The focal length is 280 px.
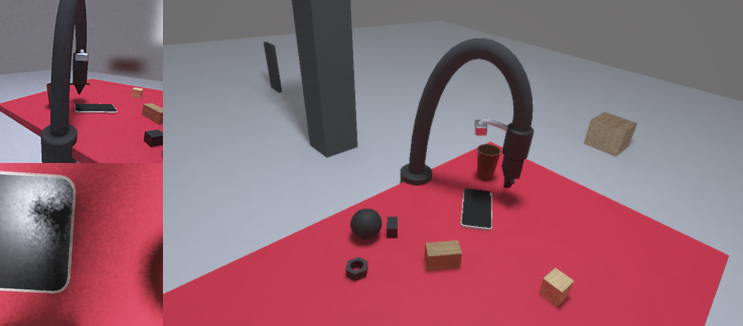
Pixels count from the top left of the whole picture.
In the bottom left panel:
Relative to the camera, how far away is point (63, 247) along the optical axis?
0.579 feet

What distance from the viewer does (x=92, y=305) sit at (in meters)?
0.192

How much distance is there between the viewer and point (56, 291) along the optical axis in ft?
0.590

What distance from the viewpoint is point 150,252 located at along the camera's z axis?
0.632ft

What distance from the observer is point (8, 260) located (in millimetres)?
173

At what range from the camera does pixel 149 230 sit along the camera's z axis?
0.626 ft

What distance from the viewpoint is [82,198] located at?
18.2 cm

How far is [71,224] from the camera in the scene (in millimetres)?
176

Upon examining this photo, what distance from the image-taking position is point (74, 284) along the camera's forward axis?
0.189m
